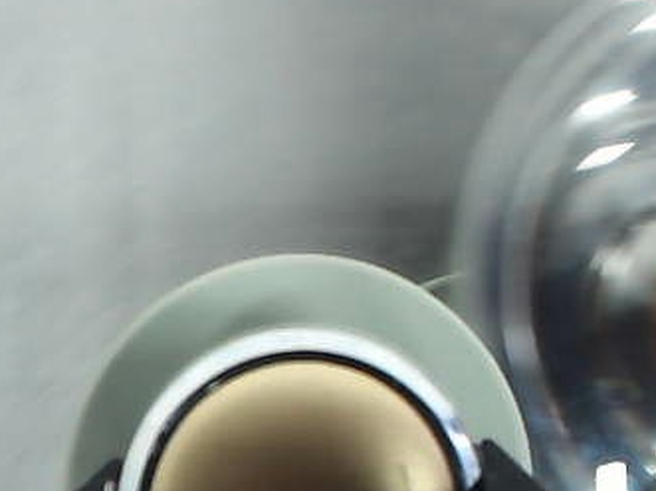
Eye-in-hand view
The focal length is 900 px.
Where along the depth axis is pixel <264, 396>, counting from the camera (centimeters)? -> approximately 11.0 cm
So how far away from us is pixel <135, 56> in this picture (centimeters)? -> approximately 47.1 cm
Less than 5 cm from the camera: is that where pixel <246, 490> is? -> no
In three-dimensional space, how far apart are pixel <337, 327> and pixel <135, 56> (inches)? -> approximately 15.0 in
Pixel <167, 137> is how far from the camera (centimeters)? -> approximately 45.6 cm
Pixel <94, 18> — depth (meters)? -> approximately 0.480 m
